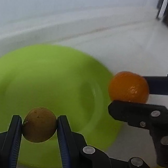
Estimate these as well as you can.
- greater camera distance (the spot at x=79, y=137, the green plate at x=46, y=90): the green plate at x=46, y=90
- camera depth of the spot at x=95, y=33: 39 cm
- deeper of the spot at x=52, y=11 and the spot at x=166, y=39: the spot at x=166, y=39
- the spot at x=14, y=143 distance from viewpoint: 8 cm
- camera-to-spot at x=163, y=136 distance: 9 cm
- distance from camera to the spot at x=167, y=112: 10 cm
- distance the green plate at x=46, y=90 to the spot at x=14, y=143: 16 cm
